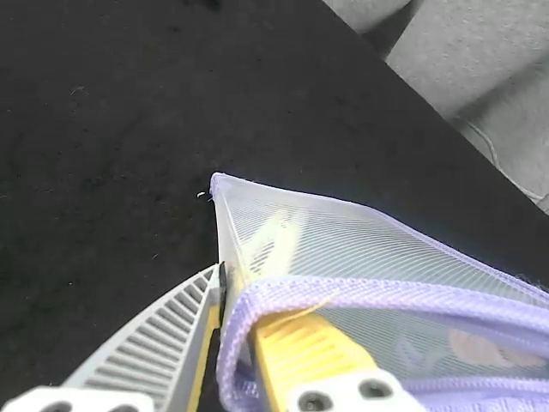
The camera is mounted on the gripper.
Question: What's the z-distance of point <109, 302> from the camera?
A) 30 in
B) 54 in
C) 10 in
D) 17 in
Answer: C)

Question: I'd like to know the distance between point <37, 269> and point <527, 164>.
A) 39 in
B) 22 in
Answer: B)

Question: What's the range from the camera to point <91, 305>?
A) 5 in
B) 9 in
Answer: B)

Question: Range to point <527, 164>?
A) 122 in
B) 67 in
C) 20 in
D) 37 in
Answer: C)

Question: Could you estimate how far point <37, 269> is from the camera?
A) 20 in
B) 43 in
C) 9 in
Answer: C)

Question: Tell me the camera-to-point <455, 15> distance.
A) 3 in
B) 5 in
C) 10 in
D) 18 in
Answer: D)

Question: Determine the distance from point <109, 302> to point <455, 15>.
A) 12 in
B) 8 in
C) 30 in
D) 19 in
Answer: D)

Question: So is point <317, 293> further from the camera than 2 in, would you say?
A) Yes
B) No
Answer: A)

